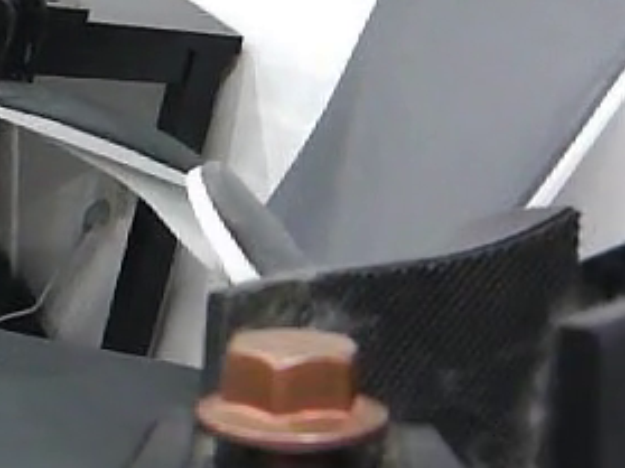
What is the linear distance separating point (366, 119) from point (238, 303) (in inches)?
32.37

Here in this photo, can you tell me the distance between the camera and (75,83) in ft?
4.129

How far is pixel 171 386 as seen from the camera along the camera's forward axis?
3.537 feet

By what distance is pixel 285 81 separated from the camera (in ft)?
4.019

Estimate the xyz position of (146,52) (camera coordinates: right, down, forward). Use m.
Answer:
(-0.185, -0.203, 1.226)

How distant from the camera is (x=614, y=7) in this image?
2.423ft

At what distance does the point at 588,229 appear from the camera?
2.988 ft

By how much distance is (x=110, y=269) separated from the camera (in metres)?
1.537

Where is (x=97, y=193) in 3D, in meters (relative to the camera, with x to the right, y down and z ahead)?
(-0.306, -0.057, 1.561)

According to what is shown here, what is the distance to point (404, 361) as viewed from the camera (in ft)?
0.497

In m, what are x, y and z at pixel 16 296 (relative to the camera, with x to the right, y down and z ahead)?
(-0.468, 0.099, 1.741)

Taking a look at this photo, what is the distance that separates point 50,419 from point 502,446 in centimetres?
85.3

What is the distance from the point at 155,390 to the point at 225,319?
0.942m

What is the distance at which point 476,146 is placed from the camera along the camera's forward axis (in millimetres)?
766

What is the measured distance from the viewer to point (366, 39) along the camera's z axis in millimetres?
1031

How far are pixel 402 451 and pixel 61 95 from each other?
1016 millimetres
